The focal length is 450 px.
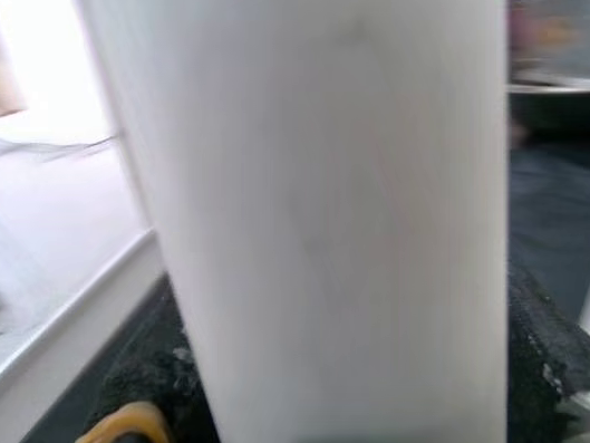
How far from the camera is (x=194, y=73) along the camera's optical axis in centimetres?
4.9

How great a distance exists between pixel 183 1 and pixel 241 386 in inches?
1.76

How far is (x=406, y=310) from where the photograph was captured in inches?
2.12

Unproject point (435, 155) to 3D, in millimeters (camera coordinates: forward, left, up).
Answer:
(51, -16, 8)

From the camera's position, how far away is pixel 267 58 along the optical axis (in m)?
0.046

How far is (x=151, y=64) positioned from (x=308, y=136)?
0.020 metres

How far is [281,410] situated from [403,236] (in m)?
0.026

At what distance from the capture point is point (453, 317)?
2.15 inches

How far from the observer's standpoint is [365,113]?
0.157 ft

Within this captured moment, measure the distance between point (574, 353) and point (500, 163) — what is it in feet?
0.090

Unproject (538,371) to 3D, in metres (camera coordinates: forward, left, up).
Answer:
(0.060, -0.033, -0.020)

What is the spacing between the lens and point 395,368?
54 millimetres

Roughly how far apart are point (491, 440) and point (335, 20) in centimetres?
5.7

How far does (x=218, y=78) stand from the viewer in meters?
0.049

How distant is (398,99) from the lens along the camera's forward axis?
1.89 inches

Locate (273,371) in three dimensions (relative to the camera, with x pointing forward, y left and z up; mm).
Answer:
(54, 2, -18)

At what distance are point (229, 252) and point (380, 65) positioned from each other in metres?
0.028

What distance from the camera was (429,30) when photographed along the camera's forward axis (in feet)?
0.153
